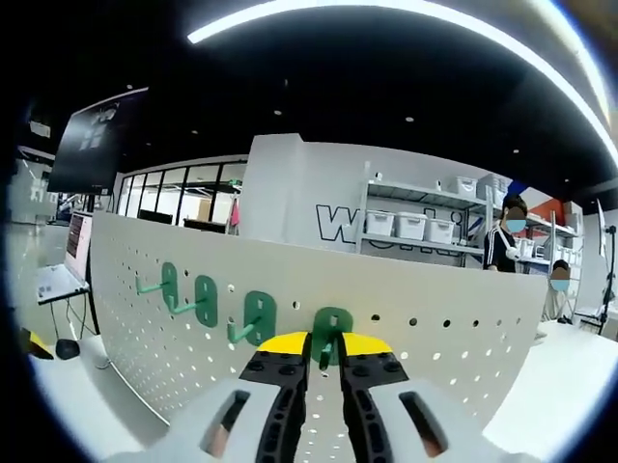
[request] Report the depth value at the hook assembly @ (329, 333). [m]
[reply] Close to 0.124 m.
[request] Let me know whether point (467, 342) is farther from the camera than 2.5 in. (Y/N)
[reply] Y
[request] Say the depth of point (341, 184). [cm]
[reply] The depth is 261.6 cm.
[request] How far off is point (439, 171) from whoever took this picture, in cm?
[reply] About 240.5 cm from the camera.
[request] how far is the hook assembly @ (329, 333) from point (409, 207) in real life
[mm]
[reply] It's about 2556 mm.
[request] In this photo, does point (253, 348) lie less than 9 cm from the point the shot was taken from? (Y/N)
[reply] N
